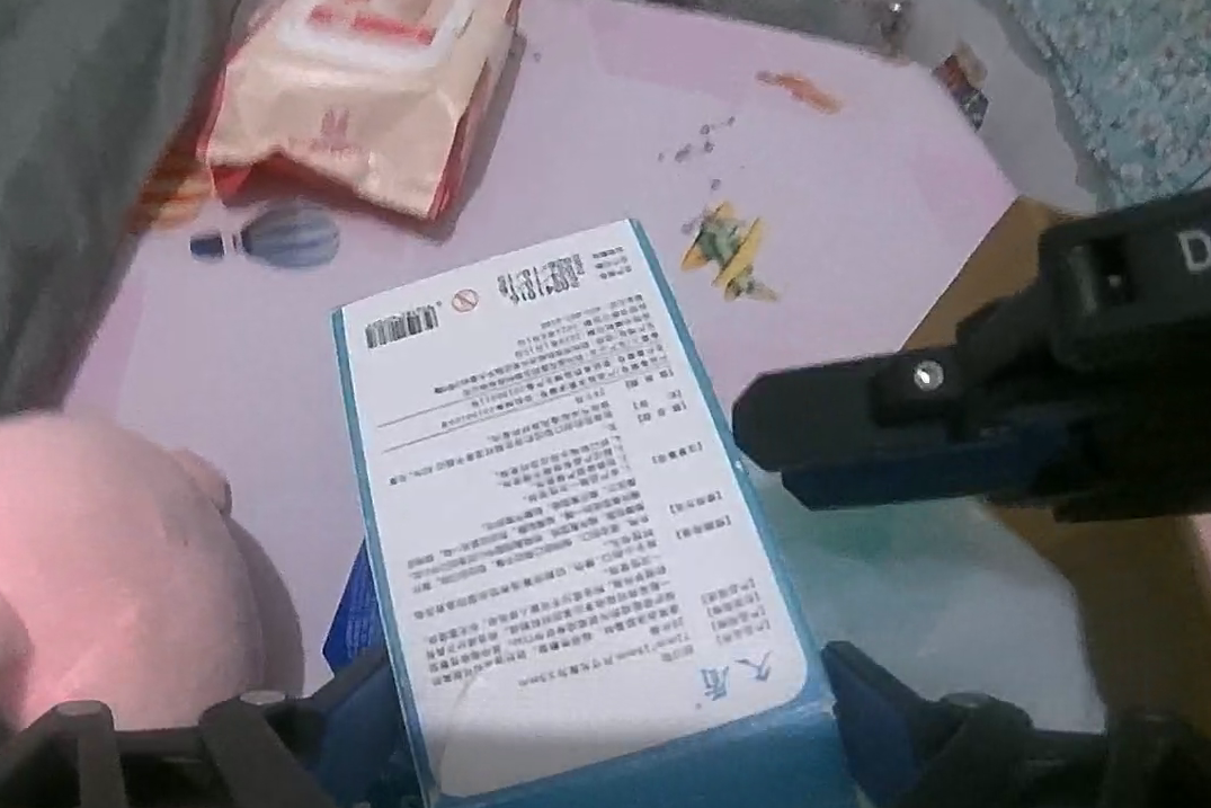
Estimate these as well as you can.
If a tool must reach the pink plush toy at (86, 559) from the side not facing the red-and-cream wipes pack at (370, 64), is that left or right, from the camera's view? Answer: Left.
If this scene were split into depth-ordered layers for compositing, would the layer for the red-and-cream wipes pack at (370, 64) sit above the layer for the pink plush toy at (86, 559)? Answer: No.
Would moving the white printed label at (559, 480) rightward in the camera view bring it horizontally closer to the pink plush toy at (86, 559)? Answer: No.
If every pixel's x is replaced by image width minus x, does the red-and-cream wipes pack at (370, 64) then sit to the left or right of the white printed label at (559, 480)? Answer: Right.
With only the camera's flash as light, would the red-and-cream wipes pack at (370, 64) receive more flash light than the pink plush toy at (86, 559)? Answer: No.
